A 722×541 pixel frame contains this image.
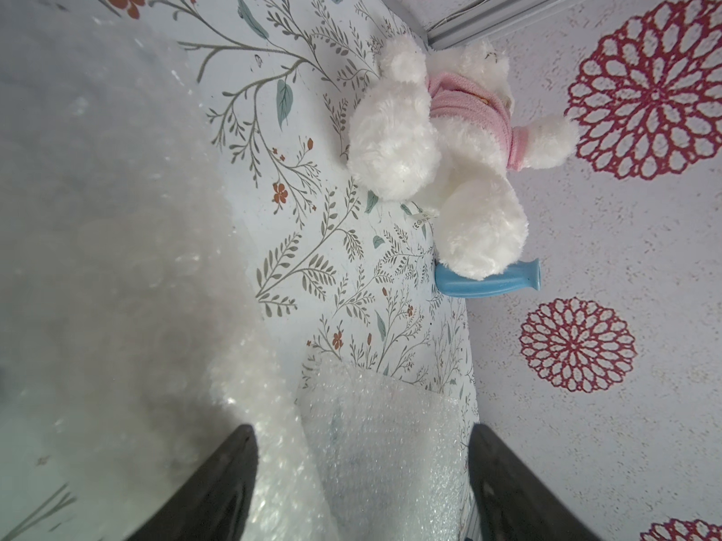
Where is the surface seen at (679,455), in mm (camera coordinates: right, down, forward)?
(529, 286, 494)

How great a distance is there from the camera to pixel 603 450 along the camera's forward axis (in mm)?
556

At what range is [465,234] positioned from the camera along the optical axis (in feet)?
0.76

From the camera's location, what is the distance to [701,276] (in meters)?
0.43

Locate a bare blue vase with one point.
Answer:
[489, 283]

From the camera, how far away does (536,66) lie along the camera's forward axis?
0.48 meters

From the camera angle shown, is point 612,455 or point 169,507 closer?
point 169,507

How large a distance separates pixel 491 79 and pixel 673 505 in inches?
28.49

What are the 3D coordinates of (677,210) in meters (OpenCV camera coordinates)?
(0.458, -0.081, 0.427)

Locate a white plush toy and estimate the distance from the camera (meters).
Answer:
(432, 140), 0.227 meters

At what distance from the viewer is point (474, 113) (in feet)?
1.01

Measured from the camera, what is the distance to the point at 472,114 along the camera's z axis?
307 mm

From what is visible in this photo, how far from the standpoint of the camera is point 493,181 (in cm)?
24.1

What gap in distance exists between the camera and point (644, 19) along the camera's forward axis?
0.40m

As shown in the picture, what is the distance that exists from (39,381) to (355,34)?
316 millimetres

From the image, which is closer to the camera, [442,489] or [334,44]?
[334,44]

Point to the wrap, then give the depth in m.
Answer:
(376,445), 0.262 m

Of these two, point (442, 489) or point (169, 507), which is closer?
point (169, 507)

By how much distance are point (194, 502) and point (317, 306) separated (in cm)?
15.1

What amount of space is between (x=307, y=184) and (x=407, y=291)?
178 millimetres
